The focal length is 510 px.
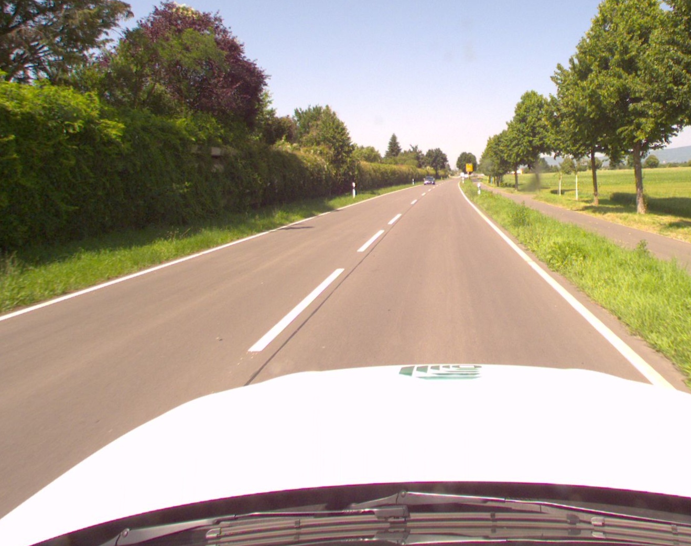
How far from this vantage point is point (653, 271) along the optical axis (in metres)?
6.49

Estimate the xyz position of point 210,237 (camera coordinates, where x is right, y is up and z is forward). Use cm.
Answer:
(-306, 90, 1273)

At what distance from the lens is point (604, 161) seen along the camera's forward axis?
28.3 metres

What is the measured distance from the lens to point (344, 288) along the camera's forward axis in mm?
7292

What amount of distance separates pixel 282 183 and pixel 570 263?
17.6 m

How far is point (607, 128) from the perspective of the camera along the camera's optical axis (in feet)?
74.2

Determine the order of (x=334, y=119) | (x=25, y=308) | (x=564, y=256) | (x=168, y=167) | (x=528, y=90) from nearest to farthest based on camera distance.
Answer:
(x=25, y=308) → (x=564, y=256) → (x=168, y=167) → (x=334, y=119) → (x=528, y=90)

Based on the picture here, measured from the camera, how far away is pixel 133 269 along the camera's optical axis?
965cm

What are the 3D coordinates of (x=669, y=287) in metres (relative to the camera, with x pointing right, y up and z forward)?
(3.82, -0.21, 5.59)

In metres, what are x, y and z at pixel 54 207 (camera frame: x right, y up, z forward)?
(-5.48, 1.33, 10.86)

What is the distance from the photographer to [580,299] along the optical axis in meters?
5.99

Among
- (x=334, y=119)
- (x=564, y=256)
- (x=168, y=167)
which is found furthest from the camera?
(x=334, y=119)

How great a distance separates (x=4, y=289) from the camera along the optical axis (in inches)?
284

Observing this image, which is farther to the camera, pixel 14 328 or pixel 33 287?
pixel 33 287

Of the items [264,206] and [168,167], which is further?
[264,206]

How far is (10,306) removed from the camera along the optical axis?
23.8 ft

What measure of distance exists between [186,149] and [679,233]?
54.2ft

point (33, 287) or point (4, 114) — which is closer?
point (33, 287)

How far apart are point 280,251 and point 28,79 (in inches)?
268

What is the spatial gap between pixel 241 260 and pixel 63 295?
10.2 feet

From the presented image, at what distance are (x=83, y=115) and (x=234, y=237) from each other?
440 cm

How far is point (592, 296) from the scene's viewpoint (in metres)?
5.94

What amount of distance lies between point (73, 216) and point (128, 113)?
3.54 metres
